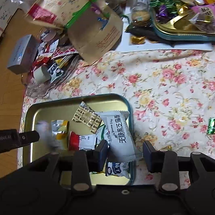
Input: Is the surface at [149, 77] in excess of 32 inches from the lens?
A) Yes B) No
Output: B
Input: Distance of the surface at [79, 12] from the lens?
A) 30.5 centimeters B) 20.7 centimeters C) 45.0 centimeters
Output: A
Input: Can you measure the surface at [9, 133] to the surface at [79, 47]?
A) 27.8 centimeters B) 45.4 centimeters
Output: A
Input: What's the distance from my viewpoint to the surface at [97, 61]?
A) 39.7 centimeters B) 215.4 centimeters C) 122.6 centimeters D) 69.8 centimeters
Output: A
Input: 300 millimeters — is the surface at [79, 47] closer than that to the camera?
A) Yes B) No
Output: B
